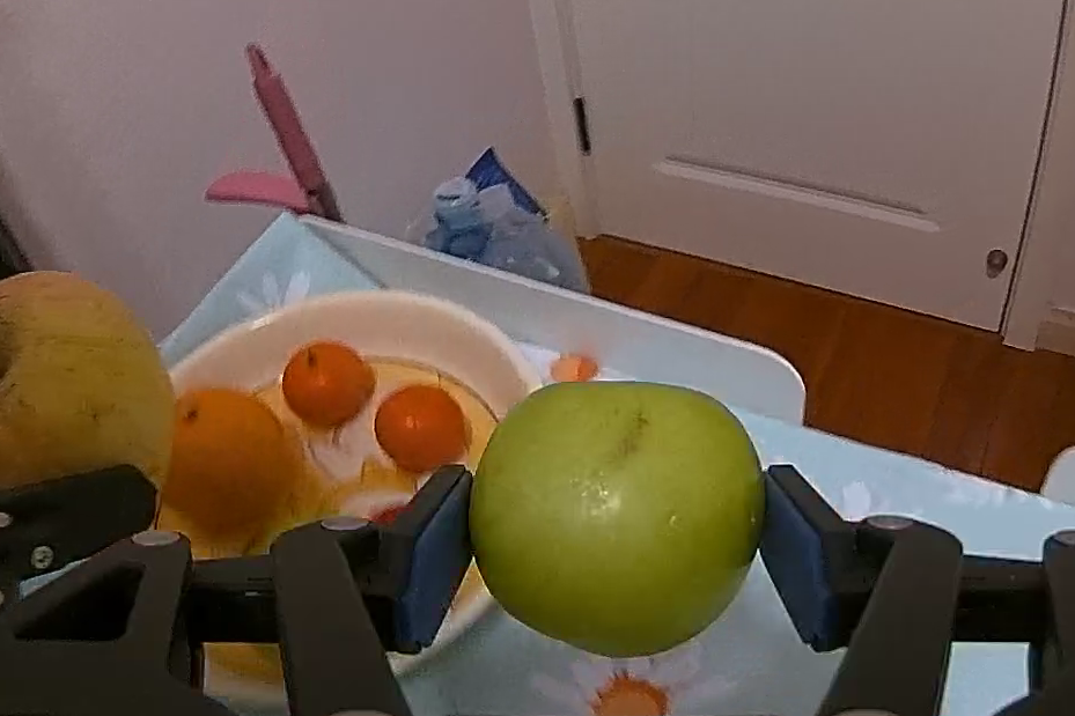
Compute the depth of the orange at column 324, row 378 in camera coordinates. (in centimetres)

35.7 cm

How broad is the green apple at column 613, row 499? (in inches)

1.7 in

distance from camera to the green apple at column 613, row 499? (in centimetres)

11.7 cm

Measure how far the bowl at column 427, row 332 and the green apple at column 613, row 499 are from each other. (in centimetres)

27.7 cm

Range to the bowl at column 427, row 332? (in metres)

0.381 m

